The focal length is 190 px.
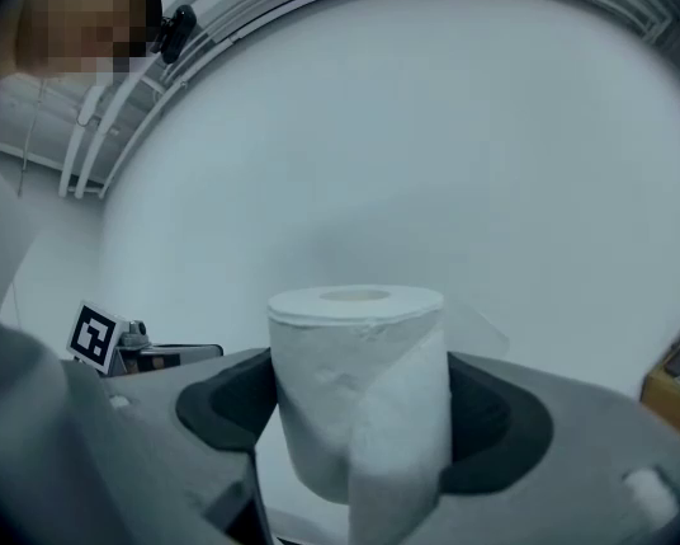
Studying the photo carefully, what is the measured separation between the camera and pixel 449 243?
0.325m

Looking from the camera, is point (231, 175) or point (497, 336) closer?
point (497, 336)

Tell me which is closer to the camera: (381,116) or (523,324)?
(523,324)

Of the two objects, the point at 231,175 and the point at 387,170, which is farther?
the point at 231,175

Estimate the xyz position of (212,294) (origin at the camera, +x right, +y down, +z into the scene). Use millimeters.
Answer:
(-360, 65, 490)

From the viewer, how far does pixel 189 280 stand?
1.702 ft

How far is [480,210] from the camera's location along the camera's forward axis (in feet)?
1.007

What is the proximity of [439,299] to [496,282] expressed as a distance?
0.387ft

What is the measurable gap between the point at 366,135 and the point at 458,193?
0.245 m

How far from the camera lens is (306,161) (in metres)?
0.417

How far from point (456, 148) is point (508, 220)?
0.186 meters

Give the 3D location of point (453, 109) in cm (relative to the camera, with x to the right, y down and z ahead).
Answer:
(26.4, -37.8, 31.6)

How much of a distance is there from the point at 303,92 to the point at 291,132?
165 millimetres

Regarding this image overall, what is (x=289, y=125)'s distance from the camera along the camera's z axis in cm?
43.8

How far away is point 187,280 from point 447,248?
0.717m

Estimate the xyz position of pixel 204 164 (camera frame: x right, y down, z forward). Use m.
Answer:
(-0.468, -0.360, 0.524)

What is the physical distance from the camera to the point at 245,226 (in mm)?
460

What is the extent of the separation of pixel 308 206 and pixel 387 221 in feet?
0.583

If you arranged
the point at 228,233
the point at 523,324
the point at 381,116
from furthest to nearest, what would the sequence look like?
the point at 228,233
the point at 381,116
the point at 523,324

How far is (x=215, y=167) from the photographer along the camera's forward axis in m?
0.506

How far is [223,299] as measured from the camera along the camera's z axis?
1.565 ft

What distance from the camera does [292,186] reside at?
425 mm

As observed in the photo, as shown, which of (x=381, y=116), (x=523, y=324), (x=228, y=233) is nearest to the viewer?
(x=523, y=324)
